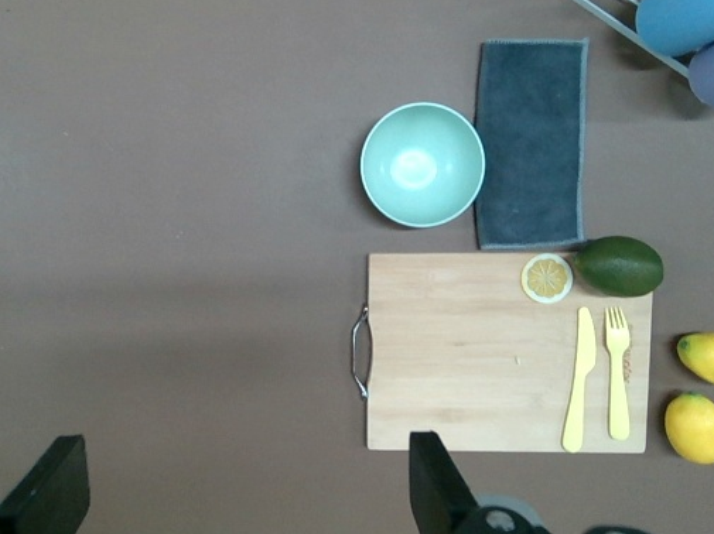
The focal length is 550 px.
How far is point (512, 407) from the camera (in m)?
0.643
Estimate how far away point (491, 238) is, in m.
0.635
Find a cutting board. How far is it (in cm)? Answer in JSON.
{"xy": [467, 355], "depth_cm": 64.1}
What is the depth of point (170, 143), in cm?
64.8
